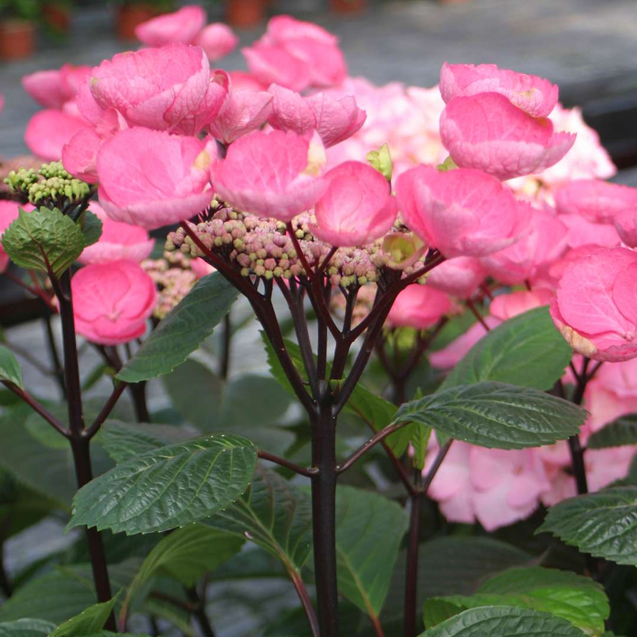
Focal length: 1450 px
Of the pale pink bloom at (157, 88) and the black stem at (78, 436), which one is farther from the camera? Tell me briefly.
=> Probably the black stem.
Depth to the point at (629, 511), please. Answer in centimetres. Tell me briefly.
=> Its depth is about 53.3 cm.
Find the distance between the green foliage at (496, 416) and the flower bud cluster at (278, 248). Answer in centimetres. Tell me briefly.
=> That's roughly 9.4 cm.
What is the direct line distance between the pale pink bloom at (157, 88) and the black stem at (78, 436) (centimetres)? Tell me briefly.
=> Just about 15.5 cm.
